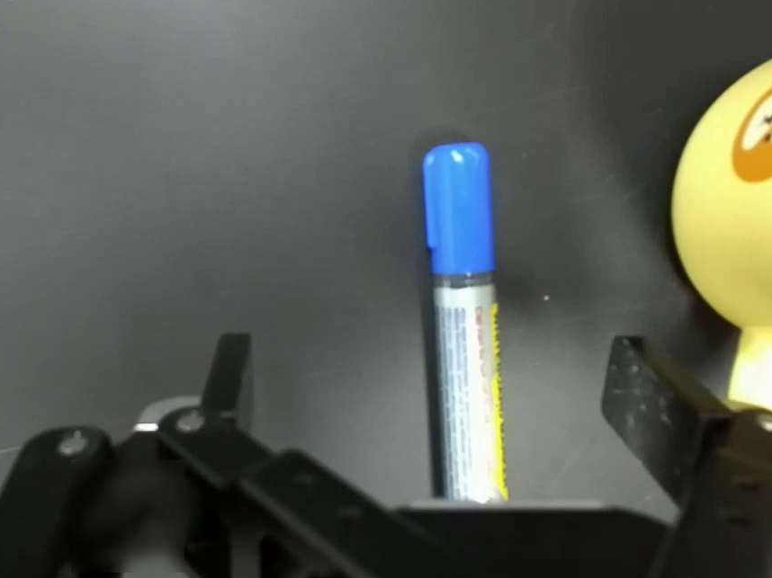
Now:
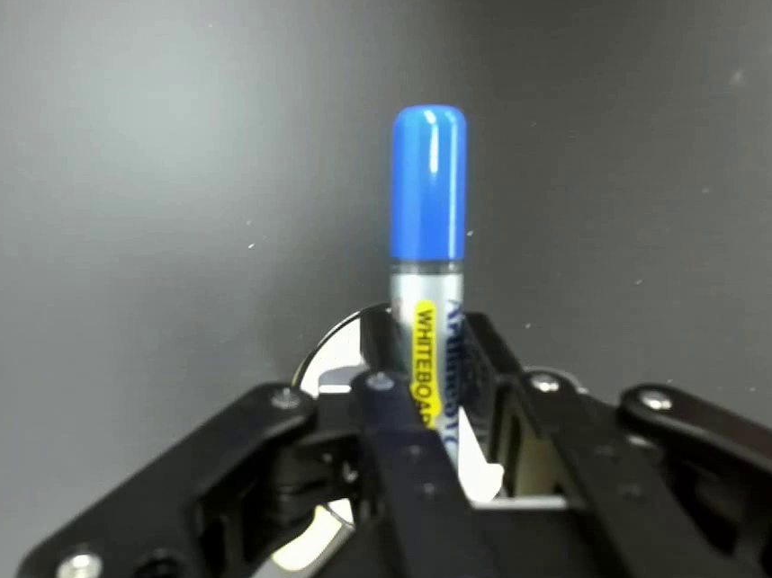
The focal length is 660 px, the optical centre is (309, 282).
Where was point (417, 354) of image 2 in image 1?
moved
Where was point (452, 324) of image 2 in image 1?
moved
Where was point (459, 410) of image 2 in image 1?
moved
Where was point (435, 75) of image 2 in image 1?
out of view
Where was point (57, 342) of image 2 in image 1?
[250, 233]
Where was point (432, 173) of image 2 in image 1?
moved
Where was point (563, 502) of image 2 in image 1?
on the gripper
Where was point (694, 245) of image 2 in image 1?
out of view
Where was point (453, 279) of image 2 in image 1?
moved
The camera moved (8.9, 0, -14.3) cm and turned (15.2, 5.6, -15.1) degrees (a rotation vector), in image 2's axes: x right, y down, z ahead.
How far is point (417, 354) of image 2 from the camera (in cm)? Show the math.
In image 1: it moved, so can't triangulate
Depth by eye ≈ 16.3 cm
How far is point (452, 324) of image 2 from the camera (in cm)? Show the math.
In image 1: it moved, so can't triangulate
Depth by eye ≈ 16.2 cm
